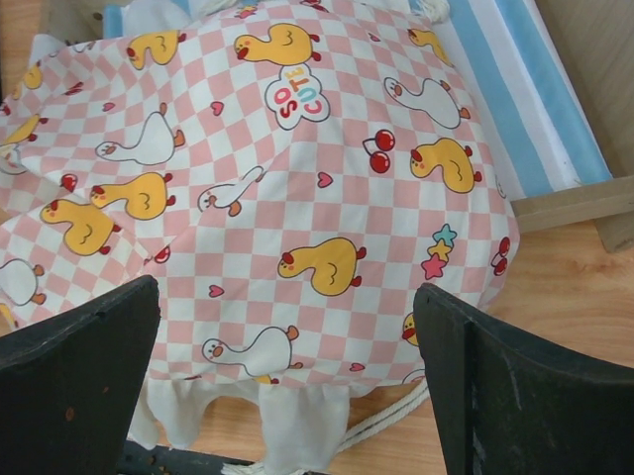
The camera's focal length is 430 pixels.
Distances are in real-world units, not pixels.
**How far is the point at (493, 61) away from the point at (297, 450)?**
I get 36 centimeters.

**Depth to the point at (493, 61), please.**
It's about 37 centimeters away.

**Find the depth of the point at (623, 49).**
Looks like 31 centimeters.

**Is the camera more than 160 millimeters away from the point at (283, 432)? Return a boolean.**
true

